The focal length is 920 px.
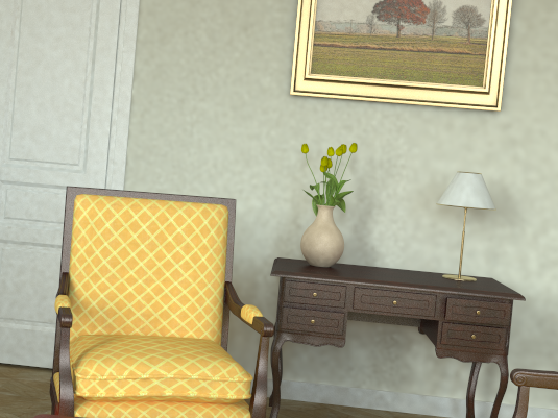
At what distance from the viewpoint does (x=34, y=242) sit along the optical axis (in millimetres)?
4985

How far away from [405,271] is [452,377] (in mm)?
715

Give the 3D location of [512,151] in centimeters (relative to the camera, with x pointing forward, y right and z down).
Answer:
(490, 121, -30)

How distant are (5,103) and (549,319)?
122 inches

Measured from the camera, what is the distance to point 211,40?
4909 mm

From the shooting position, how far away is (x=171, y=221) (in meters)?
3.51

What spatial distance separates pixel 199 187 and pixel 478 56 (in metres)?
1.60

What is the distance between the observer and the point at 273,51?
4.91m

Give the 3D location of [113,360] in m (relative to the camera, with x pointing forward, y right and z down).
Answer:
(2.99, -0.54, 0.49)

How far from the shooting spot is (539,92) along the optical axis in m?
4.89

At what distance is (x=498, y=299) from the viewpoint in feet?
13.6

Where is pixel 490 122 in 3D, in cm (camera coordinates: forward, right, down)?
(490, 110, -45)

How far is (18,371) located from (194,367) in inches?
88.7

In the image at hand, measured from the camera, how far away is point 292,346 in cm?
497

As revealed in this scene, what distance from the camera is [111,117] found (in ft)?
16.3

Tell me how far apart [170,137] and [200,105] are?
234 millimetres

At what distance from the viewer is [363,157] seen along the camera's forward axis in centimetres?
492

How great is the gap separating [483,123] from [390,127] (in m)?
0.48
